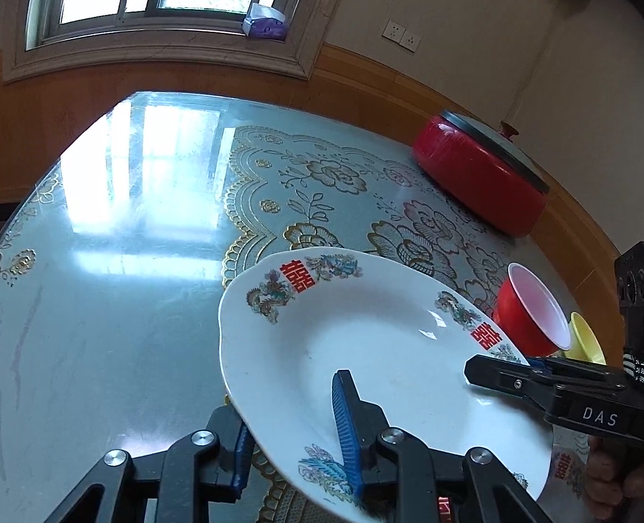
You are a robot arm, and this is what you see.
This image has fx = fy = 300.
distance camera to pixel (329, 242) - 272 mm.
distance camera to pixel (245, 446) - 74 mm.
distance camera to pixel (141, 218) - 210 mm.
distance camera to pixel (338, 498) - 67 mm.
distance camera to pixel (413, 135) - 1338 mm.
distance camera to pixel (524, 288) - 298 mm.
